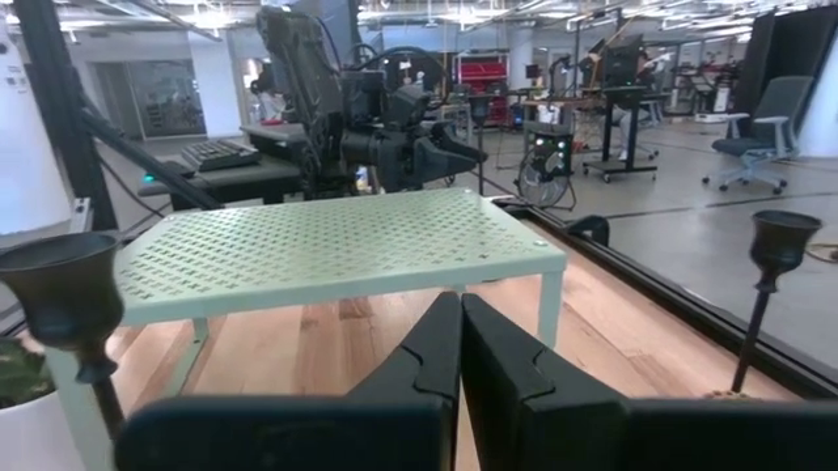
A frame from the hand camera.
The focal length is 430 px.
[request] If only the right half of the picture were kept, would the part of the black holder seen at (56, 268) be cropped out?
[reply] Yes
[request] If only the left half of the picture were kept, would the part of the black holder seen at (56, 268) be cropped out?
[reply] No
